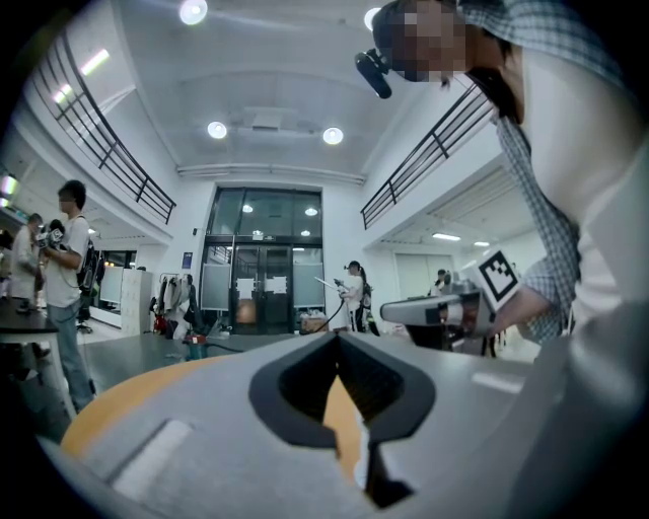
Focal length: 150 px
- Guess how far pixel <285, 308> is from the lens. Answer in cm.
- Somewhere near 332.5 centimeters.
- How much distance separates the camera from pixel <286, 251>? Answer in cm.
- Pixel <286, 251> sits about 365.6 centimeters away.
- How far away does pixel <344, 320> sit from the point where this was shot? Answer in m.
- About 3.394 meters.
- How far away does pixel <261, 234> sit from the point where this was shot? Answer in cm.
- Roughly 357.9 centimeters from the viewpoint.
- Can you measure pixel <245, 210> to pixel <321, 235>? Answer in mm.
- About 2147 millimeters apart.
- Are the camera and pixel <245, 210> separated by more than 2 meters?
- Yes
